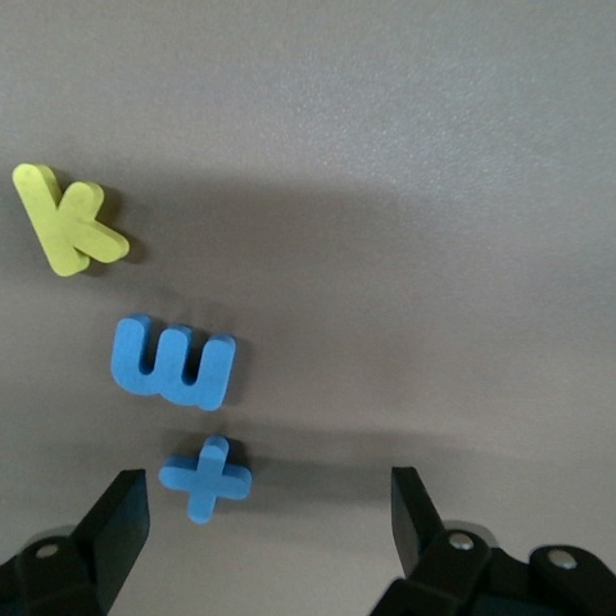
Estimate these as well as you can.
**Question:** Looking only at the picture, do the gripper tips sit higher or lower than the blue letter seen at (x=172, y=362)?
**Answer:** lower

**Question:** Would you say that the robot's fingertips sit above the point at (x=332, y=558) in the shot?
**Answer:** yes

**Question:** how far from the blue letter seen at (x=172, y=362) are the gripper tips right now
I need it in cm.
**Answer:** 5.4cm

